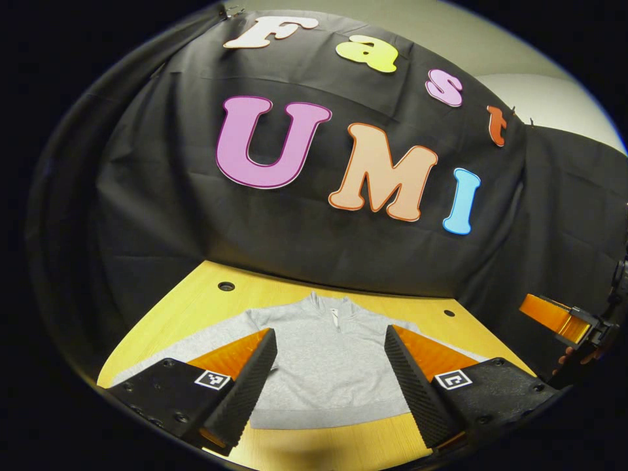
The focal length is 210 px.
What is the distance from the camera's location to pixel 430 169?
567 mm

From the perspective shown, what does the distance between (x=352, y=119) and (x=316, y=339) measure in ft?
2.186

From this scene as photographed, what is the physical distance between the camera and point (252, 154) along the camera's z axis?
533 millimetres

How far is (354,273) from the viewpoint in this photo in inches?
27.17

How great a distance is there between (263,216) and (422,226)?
51.9 cm

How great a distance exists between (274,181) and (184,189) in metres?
0.295

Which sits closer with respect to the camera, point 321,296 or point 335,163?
point 335,163

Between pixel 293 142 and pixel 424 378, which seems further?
pixel 293 142

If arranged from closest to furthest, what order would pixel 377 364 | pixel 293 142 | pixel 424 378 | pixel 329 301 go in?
pixel 424 378, pixel 377 364, pixel 293 142, pixel 329 301

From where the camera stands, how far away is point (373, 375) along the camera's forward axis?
33.6 centimetres

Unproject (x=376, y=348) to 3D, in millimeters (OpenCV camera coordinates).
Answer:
(146, 314, 426)

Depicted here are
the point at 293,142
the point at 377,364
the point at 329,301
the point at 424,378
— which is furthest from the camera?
the point at 329,301

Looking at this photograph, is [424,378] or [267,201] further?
[267,201]

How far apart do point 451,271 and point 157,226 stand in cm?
109.8

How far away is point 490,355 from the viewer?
0.365 metres

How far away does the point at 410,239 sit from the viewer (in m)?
0.655

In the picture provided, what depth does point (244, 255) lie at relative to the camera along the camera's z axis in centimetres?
66.6

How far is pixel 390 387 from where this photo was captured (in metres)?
0.302

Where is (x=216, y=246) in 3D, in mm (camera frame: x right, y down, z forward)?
(-333, 39, 656)

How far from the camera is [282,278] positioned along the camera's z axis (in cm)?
71.8

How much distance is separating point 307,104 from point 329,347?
0.711m

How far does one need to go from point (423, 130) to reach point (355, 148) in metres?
0.249

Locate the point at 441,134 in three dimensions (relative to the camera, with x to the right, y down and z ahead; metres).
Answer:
(0.414, -0.391, 0.525)
